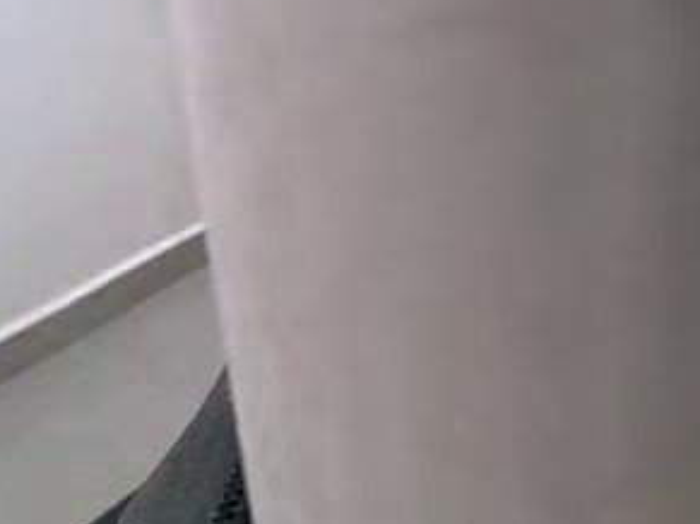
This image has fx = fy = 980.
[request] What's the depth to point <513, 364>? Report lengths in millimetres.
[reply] about 53 mm
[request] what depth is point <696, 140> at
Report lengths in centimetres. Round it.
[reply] about 5 cm
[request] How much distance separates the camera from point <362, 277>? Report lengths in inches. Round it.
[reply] about 2 in
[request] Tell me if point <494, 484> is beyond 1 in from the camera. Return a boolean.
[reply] true
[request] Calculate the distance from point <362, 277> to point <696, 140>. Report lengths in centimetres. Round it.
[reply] about 2 cm
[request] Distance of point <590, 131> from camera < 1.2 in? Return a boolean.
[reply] false
